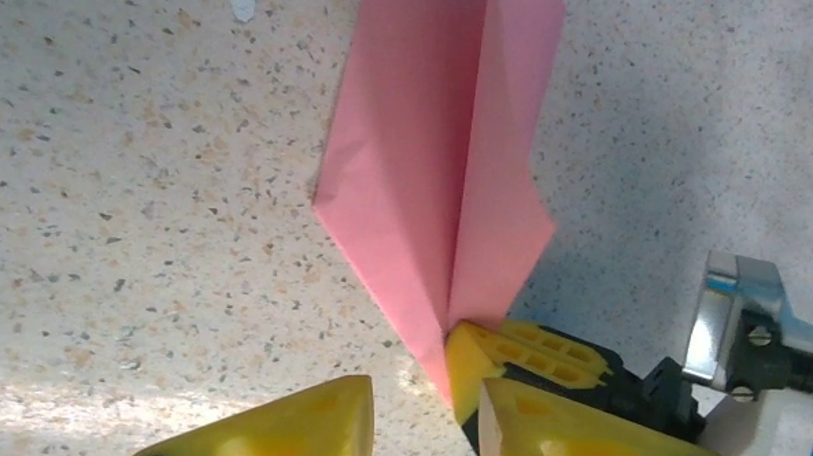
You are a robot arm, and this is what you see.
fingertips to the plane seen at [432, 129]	13.8 cm.
